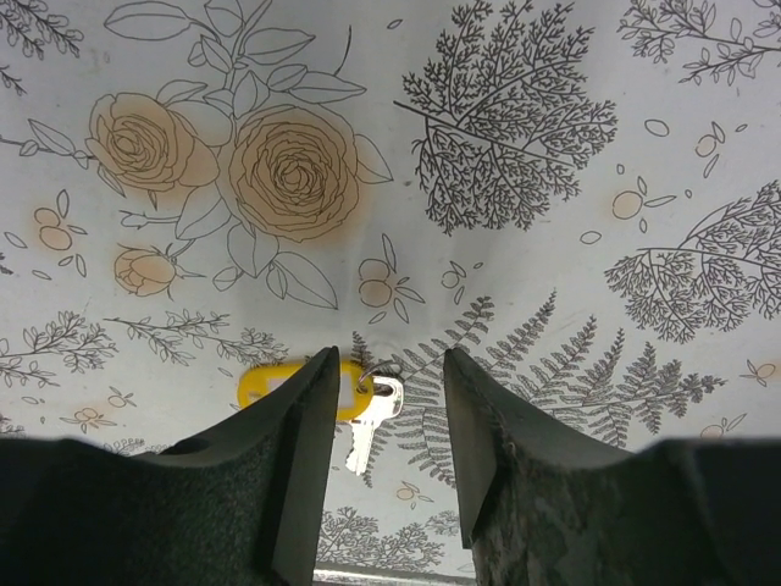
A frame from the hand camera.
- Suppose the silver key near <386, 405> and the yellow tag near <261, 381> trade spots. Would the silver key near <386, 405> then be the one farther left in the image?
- yes
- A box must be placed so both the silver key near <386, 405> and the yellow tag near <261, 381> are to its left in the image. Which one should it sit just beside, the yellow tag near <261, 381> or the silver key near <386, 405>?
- the silver key
